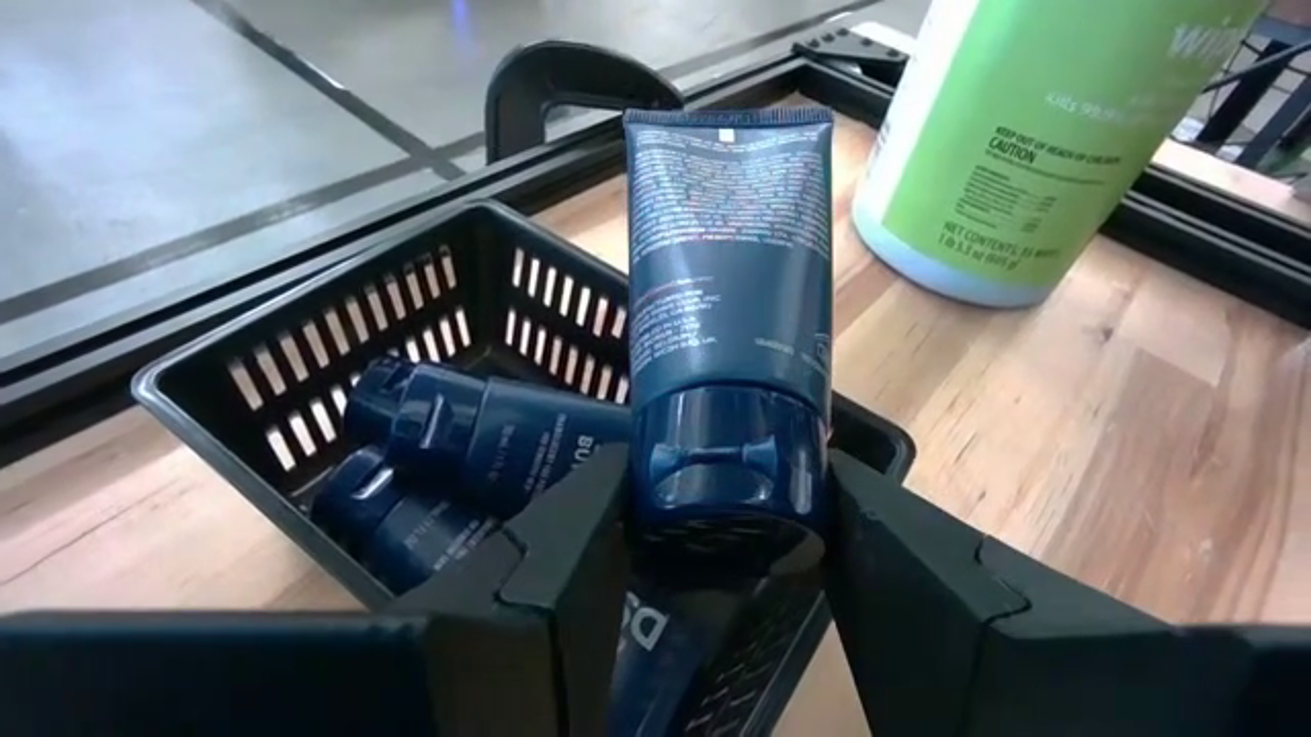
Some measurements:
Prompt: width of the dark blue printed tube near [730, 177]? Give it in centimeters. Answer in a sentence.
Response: Measured across, the dark blue printed tube near [730, 177] comes to 3.0 cm.

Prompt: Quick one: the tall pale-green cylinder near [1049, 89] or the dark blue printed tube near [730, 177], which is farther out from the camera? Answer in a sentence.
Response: Between the dark blue printed tube near [730, 177] and the tall pale-green cylinder near [1049, 89], the one lying at greater depth is the tall pale-green cylinder.

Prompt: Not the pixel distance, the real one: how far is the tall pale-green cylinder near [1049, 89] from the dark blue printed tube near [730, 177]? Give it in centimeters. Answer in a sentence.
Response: Measured in 3D, the distance from the tall pale-green cylinder near [1049, 89] to the dark blue printed tube near [730, 177] is 19.7 cm.

